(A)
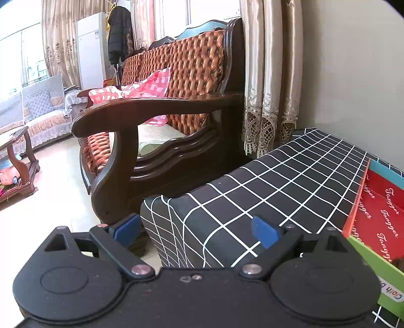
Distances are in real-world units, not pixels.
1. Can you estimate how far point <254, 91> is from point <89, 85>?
Roughly 250.5 cm.
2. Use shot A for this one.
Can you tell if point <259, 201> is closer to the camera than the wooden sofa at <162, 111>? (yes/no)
Yes.
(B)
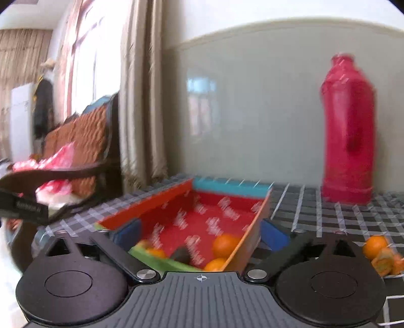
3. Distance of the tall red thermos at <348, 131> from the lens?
Roughly 28.6 cm.
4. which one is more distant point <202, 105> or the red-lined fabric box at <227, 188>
Point <202, 105>.
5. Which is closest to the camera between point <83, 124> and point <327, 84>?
Point <327, 84>.
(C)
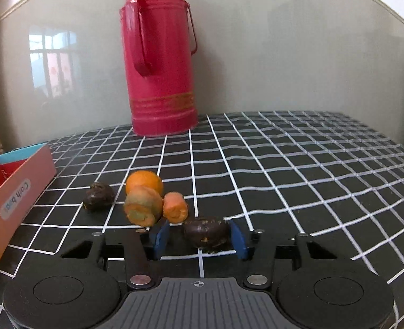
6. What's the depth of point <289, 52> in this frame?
Roughly 45.6 cm.
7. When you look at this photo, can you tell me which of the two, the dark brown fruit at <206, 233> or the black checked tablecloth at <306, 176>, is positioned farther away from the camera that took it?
The black checked tablecloth.
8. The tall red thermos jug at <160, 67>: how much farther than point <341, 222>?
Roughly 17.6 cm.
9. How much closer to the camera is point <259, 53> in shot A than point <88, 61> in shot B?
73.2 cm.
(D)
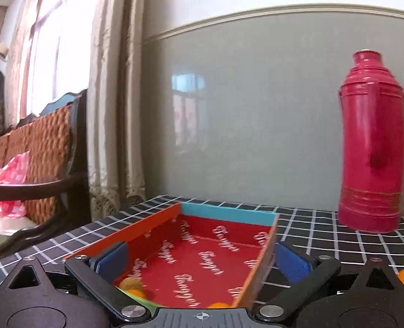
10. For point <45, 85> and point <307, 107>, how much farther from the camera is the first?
Roughly 74.9 cm.
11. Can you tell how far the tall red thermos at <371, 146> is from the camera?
Roughly 31.6 cm.
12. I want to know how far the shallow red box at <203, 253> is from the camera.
Roughly 31.6 cm.
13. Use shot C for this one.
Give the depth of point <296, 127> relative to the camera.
Roughly 39.5 cm.
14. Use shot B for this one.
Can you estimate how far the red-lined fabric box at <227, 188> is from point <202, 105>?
Roughly 39.9 cm.
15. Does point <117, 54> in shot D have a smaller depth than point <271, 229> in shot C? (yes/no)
No.
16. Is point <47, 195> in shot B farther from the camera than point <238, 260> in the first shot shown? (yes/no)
Yes.
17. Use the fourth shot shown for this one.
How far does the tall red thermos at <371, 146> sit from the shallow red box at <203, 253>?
Roughly 32.2 cm.
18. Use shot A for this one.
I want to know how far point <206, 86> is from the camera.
Roughly 67.7 cm.
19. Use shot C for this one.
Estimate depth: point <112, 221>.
Roughly 17.9 cm.
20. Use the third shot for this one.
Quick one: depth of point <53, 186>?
Roughly 24.1 cm.
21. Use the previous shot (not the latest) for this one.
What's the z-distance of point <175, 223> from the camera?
Roughly 17.3 cm.
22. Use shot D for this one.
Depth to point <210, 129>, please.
Roughly 64.3 cm.
